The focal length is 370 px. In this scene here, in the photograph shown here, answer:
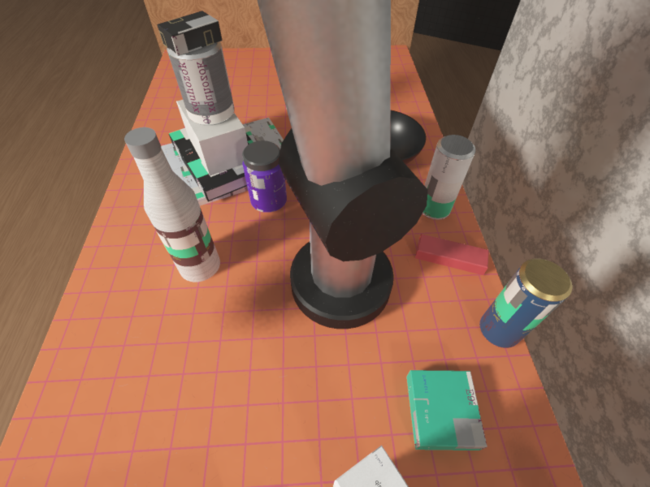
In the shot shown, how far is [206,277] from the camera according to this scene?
0.540 metres

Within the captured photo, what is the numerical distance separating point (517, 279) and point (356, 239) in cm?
18.8

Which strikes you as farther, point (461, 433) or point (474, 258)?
point (474, 258)

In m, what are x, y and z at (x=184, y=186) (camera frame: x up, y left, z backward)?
(0.067, 0.163, -0.435)

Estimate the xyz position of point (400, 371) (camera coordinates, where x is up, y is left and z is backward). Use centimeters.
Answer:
(-15.9, -9.4, -46.5)

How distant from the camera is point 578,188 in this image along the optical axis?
2.496 feet

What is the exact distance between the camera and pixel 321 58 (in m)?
0.226

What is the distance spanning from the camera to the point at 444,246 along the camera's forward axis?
556 mm

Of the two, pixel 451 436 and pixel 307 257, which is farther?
pixel 307 257

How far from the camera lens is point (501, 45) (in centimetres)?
239.6

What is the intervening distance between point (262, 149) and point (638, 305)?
0.673 metres

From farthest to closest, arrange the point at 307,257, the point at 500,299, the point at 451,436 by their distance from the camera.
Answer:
the point at 307,257, the point at 500,299, the point at 451,436

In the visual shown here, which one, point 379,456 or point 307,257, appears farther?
point 307,257

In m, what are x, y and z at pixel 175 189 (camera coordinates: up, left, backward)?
(0.061, 0.168, -0.420)

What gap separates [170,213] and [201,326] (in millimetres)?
163

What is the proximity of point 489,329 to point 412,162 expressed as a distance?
0.349 metres

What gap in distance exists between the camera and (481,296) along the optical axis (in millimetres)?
530

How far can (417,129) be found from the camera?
2.272ft

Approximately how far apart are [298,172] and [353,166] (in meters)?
0.071

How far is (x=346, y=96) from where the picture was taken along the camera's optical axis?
0.819 ft

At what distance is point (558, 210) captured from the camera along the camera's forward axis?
82.3 cm

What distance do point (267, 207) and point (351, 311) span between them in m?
0.232

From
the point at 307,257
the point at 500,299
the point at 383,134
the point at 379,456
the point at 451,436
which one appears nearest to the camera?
the point at 379,456
